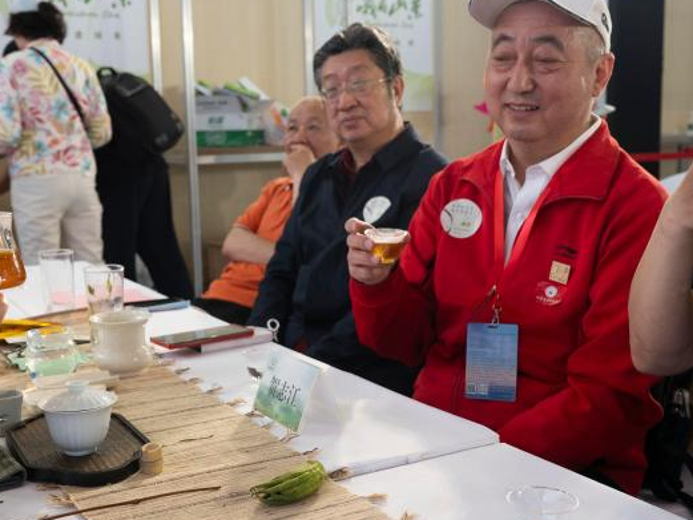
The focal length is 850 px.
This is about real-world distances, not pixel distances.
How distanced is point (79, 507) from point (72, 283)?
1.32 metres

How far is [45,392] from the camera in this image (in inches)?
63.4

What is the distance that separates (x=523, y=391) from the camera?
1880 mm

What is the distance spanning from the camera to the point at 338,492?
1.19 m

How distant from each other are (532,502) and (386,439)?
1.02ft

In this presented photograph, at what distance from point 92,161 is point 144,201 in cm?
61

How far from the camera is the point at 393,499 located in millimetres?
1183

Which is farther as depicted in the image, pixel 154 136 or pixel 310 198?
pixel 154 136

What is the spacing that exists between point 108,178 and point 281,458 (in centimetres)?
395

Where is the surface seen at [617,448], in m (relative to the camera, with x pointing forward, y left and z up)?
(1.75, -0.54, -0.38)

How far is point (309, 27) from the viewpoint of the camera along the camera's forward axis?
5943 mm

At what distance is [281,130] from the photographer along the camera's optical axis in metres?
5.70

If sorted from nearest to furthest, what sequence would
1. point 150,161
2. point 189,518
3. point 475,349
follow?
point 189,518 < point 475,349 < point 150,161

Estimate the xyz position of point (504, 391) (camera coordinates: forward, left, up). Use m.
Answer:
(1.84, -0.34, -0.28)

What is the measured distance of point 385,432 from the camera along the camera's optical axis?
1435 mm

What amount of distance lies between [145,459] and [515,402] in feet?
2.97

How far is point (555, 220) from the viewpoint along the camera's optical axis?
1.88 metres

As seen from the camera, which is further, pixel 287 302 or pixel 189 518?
pixel 287 302

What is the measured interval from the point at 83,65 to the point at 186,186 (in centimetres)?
144

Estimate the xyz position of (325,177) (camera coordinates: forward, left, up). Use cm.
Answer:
(288, 7, 28)

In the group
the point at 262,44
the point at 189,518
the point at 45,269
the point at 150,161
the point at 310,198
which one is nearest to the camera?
the point at 189,518

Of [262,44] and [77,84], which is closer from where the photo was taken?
[77,84]

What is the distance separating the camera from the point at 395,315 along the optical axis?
205 centimetres
